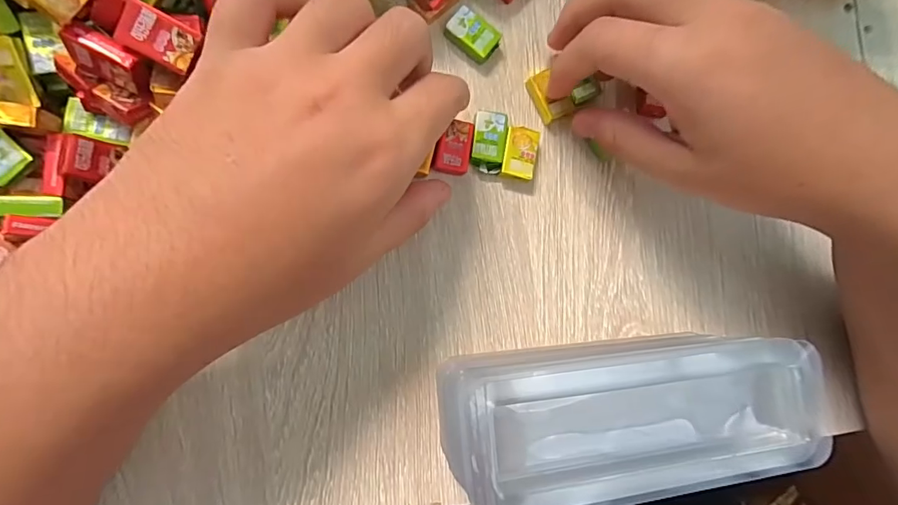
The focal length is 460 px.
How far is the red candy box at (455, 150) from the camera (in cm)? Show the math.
Opposite edges: (459, 120), (447, 174)
Actual span ~ 2.8 cm
Span in pixels = sqrt((459 - 447)**2 + (174 - 120)**2) = 55 px
Depth = focal length * actual span / span in pixels = 460 * 2.8 / 55 = 23.4 cm
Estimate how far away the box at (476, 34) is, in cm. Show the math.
Opposite edges: (451, 16), (494, 52)
Actual span ~ 2.8 cm
Span in pixels = sqrt((494 - 451)**2 + (52 - 16)**2) = 56 px
Depth = focal length * actual span / span in pixels = 460 * 2.8 / 56 = 23.0 cm
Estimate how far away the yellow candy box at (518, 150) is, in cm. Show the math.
Opposite edges: (524, 126), (516, 178)
Actual span ~ 2.6 cm
Span in pixels = sqrt((524 - 516)**2 + (178 - 126)**2) = 53 px
Depth = focal length * actual span / span in pixels = 460 * 2.6 / 53 = 22.6 cm
